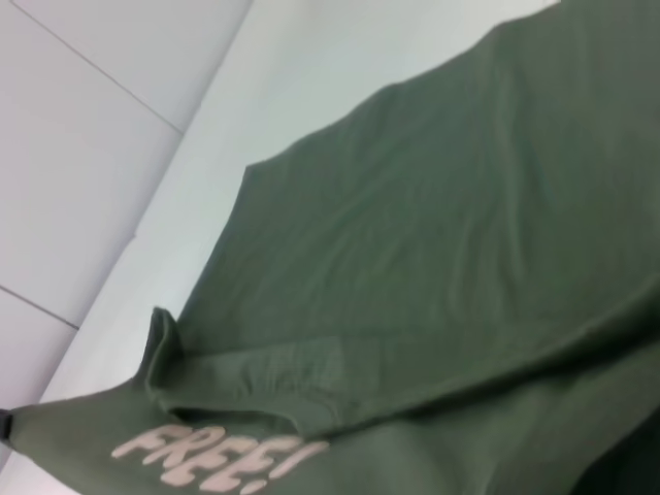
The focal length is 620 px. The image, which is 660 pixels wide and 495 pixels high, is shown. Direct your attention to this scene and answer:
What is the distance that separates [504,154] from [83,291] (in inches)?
29.48

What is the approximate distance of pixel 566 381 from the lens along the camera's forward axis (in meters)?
0.30

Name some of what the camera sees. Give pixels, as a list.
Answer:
- lettering [216, 456]

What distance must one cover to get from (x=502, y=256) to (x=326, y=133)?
33.5 centimetres

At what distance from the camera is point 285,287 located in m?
0.54

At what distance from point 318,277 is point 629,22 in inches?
11.11

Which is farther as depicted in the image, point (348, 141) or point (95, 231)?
point (95, 231)

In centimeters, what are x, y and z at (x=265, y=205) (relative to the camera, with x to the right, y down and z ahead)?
(-7.6, -4.7, 67.2)

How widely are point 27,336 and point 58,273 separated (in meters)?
0.10

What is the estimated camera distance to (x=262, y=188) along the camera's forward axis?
70.6 cm

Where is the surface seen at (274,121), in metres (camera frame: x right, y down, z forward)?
(-0.078, -0.164, 0.799)

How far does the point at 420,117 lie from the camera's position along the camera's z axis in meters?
0.53

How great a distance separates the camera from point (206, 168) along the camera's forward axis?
0.91 meters

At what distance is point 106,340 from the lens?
0.81 metres

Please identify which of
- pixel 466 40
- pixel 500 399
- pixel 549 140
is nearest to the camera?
pixel 500 399

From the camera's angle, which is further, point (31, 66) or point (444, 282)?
point (31, 66)

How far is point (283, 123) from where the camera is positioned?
0.77m

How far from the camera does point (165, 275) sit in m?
0.78
